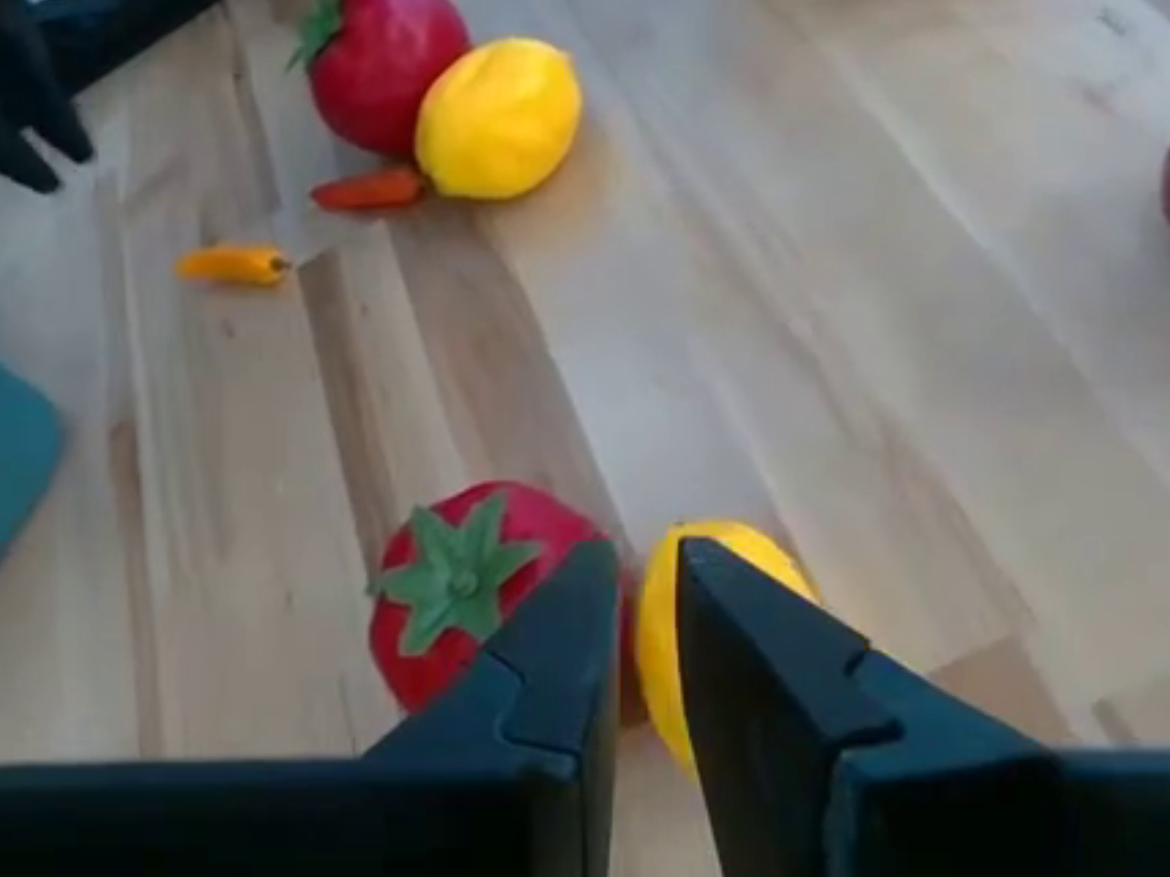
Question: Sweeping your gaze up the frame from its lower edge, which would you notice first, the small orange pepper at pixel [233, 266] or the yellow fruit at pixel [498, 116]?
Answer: The small orange pepper

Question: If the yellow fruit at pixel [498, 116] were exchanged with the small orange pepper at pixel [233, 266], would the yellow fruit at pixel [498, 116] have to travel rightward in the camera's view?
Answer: No

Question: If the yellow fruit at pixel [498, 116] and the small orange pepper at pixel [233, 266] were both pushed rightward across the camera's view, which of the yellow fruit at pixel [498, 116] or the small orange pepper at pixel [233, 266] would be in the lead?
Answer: The yellow fruit

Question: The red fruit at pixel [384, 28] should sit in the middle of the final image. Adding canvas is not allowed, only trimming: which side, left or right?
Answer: Right

